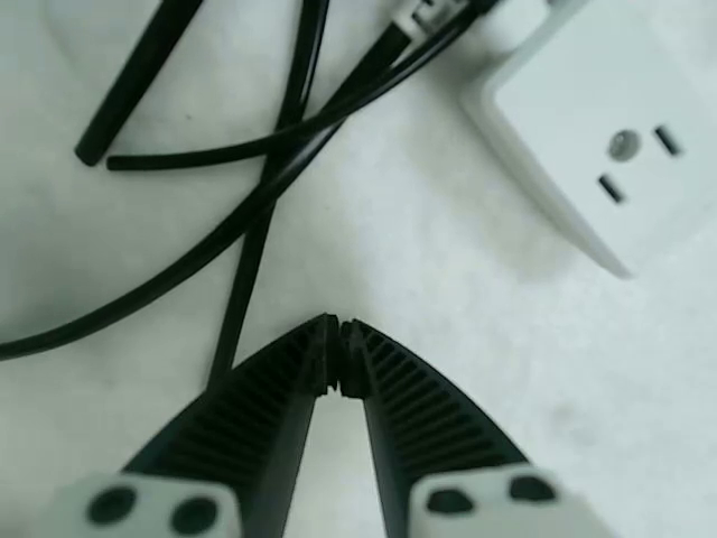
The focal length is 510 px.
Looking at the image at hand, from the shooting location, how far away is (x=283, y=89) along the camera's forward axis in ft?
0.375

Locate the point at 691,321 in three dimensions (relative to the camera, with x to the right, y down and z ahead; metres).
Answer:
(0.089, 0.016, 0.133)

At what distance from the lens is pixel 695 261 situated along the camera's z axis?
12.8 centimetres

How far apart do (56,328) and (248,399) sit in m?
0.066

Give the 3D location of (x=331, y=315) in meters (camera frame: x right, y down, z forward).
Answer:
(-0.005, 0.014, 0.127)

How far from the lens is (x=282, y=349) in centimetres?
11.4

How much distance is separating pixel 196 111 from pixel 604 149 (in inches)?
3.39

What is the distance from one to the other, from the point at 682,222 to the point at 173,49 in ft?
0.362

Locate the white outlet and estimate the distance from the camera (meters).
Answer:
(605, 135), 0.095 meters

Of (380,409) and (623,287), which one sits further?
(623,287)

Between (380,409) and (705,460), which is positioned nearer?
(380,409)

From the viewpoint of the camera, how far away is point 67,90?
0.377 feet

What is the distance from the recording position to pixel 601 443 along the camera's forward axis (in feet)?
0.477

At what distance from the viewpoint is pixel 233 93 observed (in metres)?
0.115

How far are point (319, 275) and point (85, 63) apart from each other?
0.234 ft

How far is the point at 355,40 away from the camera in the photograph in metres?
0.111

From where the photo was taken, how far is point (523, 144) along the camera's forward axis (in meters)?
0.095
